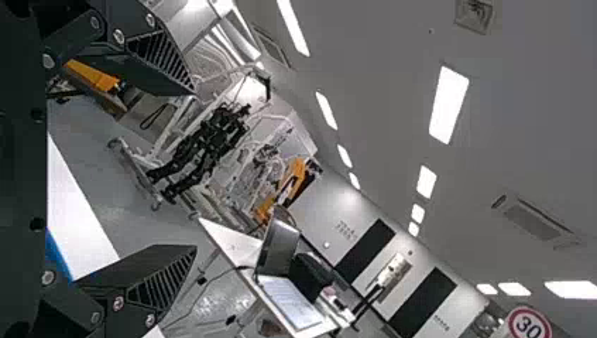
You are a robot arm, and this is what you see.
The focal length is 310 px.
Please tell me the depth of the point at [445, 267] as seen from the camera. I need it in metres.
Approx. 7.90 m
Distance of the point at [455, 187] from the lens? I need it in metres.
Approx. 4.44 m
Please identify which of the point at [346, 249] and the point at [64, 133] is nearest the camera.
The point at [64, 133]
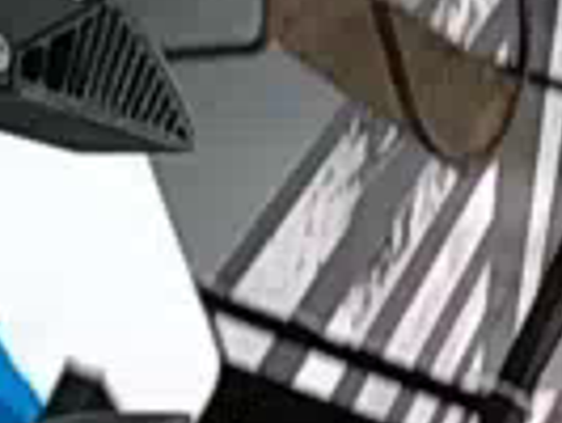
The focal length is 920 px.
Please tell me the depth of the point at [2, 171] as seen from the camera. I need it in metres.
Approx. 0.53 m
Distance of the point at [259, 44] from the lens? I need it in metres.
Approx. 1.50 m
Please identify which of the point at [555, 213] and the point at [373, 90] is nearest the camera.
The point at [373, 90]
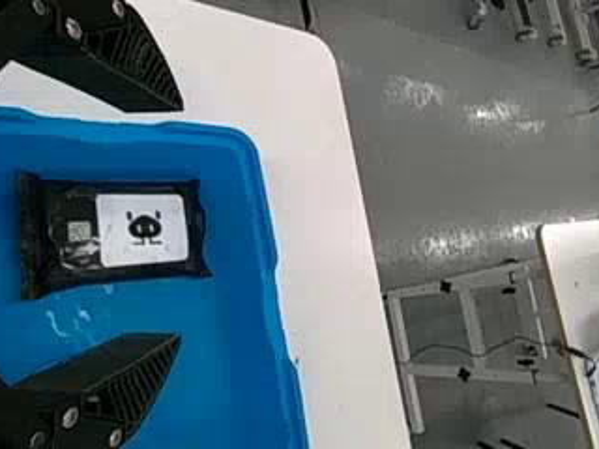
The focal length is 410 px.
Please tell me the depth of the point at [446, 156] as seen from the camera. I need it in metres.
Approx. 2.01 m
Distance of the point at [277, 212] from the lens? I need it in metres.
Approx. 0.45 m
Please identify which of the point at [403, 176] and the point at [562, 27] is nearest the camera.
The point at [403, 176]
